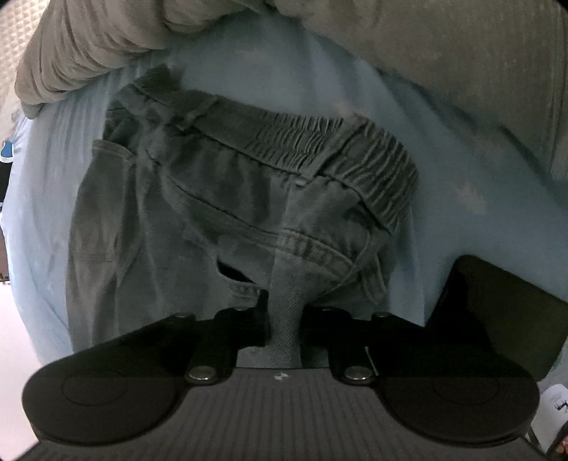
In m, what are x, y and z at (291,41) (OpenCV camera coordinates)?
(0.005, -0.177, 0.195)

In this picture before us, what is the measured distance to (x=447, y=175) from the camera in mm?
154

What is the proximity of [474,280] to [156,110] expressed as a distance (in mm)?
291

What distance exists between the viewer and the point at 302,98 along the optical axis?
0.626 feet

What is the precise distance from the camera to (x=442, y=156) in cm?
15.5

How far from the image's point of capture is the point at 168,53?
253mm

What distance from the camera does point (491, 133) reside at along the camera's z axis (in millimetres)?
139

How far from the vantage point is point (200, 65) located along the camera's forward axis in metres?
0.231

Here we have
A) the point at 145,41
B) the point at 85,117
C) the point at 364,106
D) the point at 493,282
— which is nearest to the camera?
the point at 493,282

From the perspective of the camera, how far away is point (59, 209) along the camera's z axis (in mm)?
356

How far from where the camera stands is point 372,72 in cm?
17.0

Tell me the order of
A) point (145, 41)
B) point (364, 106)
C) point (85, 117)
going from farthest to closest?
point (85, 117) → point (145, 41) → point (364, 106)

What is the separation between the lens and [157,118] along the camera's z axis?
20.1 cm

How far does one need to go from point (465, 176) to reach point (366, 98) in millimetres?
92

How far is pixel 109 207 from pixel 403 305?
299mm

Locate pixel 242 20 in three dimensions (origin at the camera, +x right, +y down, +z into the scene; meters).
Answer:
(-0.046, -0.234, 0.214)

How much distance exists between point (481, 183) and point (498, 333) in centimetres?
11.0

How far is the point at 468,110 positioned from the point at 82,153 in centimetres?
50.2

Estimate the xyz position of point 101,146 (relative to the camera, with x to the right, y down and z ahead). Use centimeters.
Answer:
(-17.9, -8.6, 20.1)

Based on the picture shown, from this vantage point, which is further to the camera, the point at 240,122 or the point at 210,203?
the point at 240,122

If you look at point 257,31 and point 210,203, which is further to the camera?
point 257,31

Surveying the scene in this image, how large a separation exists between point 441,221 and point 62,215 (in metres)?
0.543
